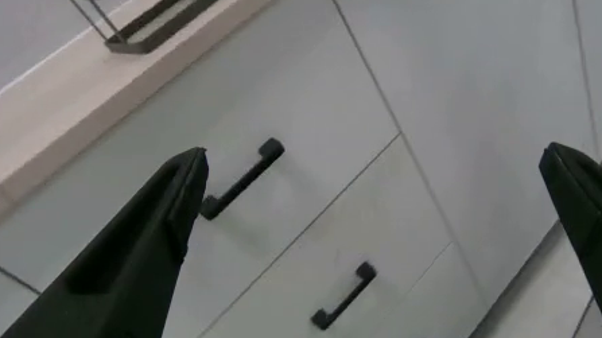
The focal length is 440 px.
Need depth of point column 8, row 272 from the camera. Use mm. Roughly 367 millimeters from the viewpoint.
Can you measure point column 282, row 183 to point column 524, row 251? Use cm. About 51.6 centimeters apart.
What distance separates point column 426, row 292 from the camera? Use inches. It's 24.8 inches away.
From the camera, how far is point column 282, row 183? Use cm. I'd estimate 47.3 centimeters.
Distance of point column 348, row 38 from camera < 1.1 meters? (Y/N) Y
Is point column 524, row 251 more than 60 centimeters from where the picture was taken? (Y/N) Y
